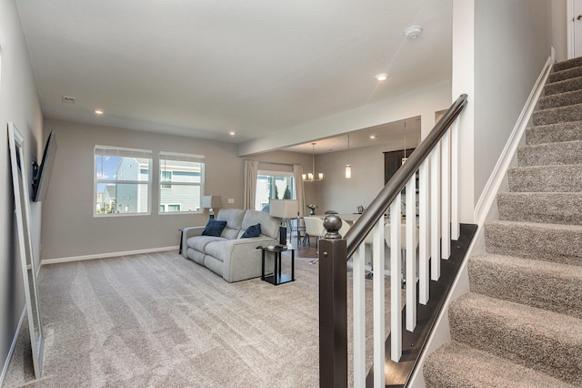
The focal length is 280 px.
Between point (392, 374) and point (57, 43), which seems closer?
point (392, 374)

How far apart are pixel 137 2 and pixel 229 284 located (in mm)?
3205

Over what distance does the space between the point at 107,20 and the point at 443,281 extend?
10.1 feet

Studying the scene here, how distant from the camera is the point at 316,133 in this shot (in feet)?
17.1

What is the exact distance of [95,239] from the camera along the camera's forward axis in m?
5.54

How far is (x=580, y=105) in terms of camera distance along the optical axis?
87.9 inches

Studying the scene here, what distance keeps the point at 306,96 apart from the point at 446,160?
9.06 feet

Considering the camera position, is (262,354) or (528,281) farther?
(262,354)

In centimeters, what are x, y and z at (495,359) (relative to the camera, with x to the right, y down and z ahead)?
(88, 71, 122)

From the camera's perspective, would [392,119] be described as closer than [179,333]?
No

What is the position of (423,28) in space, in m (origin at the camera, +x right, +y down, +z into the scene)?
(1.11, -1.38, 2.38)

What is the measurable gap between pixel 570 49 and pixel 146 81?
5.26m

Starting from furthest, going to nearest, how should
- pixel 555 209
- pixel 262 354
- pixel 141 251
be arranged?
pixel 141 251
pixel 262 354
pixel 555 209

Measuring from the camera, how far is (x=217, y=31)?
2459 millimetres

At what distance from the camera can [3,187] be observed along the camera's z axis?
6.38ft

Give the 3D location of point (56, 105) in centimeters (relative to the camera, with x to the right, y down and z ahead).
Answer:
(-361, -137, 438)

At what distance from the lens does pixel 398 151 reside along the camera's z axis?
6.80 meters

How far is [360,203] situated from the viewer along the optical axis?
26.7 feet

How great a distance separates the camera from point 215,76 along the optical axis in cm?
333

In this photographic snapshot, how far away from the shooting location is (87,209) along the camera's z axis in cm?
548

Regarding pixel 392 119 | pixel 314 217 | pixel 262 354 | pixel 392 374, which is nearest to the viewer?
pixel 392 374

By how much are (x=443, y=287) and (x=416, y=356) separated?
38 centimetres

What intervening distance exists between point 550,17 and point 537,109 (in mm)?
1659
